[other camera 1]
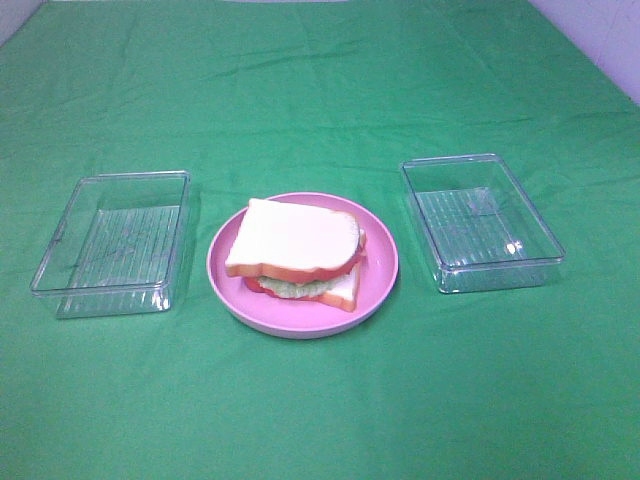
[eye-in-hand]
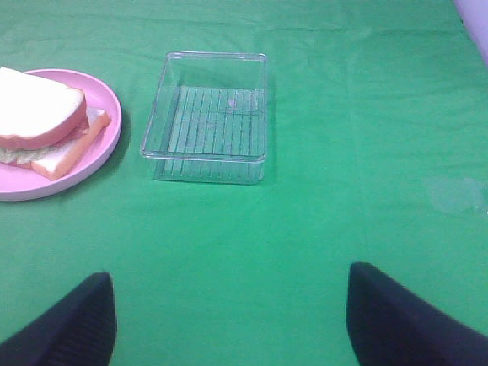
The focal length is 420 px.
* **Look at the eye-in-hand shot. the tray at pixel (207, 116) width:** 14.8 centimetres
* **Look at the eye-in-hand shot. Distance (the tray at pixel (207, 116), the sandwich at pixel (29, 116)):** 20.6 centimetres
